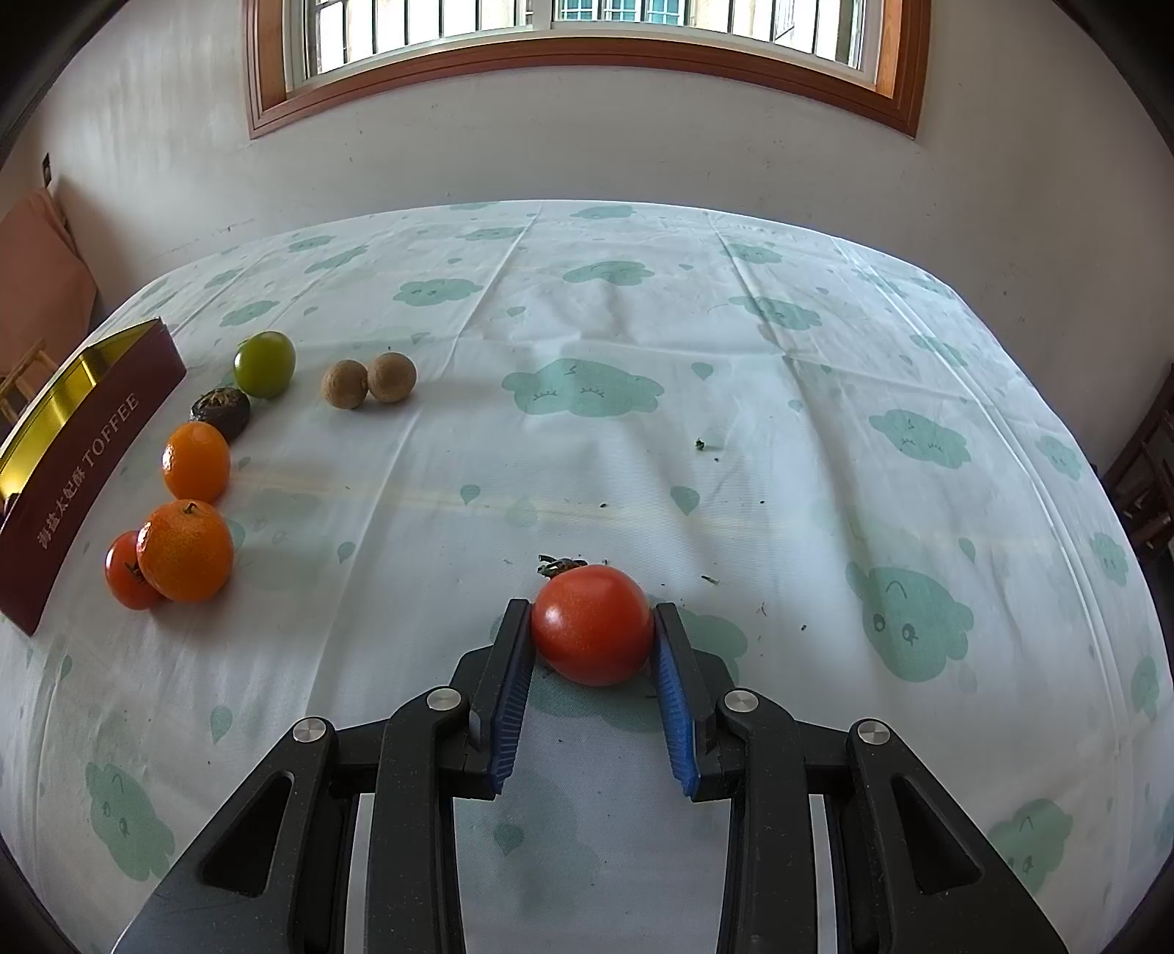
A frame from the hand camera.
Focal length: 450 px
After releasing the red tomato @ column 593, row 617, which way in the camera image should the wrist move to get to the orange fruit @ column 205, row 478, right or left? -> left
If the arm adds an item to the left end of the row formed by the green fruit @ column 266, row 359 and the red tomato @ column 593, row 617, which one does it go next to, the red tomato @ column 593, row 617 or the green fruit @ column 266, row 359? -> the green fruit
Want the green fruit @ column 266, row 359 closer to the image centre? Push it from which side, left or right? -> left
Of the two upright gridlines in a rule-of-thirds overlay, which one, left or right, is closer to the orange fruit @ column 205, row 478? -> left
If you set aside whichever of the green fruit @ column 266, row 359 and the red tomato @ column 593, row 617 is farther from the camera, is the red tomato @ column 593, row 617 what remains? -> yes
